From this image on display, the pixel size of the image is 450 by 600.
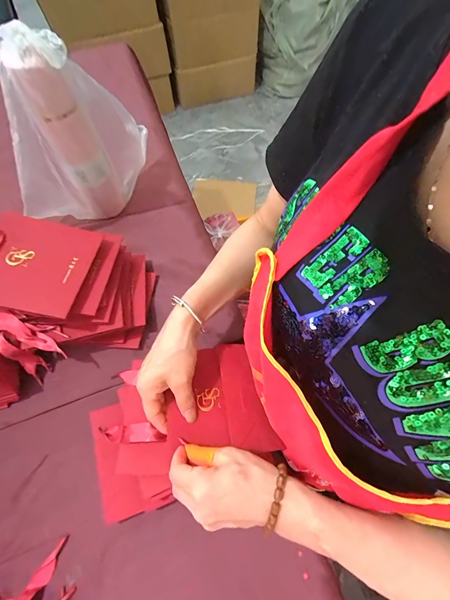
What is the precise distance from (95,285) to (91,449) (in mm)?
240

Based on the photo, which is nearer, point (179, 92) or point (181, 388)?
point (181, 388)

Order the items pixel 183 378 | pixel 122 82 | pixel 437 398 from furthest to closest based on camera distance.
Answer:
pixel 122 82 > pixel 183 378 > pixel 437 398

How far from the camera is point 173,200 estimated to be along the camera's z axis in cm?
60.0

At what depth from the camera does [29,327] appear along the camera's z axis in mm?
394

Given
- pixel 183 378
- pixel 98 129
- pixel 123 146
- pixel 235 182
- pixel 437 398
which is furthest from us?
pixel 235 182

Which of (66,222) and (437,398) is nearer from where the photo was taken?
(437,398)

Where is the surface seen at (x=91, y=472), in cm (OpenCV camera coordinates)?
(-18.8, 24.6, 38.9)

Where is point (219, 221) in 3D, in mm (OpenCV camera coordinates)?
(-16, -288, 1055)

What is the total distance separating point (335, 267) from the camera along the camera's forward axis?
17.9 cm

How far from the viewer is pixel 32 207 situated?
0.496 m

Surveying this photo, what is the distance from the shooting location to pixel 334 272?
7.02 inches

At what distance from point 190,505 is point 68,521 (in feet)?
0.768

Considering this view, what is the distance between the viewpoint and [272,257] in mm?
206

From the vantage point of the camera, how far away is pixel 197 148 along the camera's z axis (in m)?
2.114

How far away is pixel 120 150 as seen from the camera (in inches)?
21.36

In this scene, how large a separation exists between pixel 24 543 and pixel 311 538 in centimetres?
36.6

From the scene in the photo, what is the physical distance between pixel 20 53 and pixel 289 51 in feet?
8.436

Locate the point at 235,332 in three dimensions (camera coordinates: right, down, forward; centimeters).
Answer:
(2.0, 5.6, 46.5)

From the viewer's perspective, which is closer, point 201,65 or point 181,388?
point 181,388

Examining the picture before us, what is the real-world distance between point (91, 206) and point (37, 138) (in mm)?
149

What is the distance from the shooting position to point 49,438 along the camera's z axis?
1.328 ft

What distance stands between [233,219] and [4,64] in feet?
2.534
